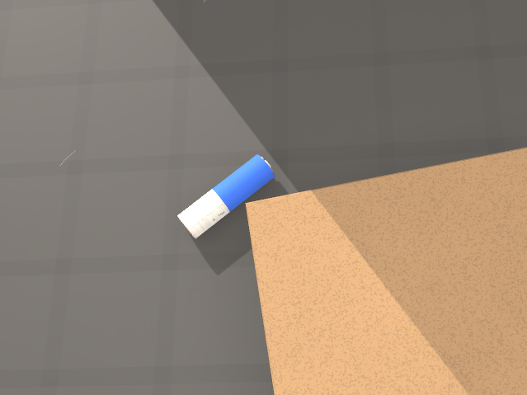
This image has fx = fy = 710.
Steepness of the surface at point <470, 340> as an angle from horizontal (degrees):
0 deg
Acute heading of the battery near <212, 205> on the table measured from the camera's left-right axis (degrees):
38 deg
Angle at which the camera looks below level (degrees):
66 deg
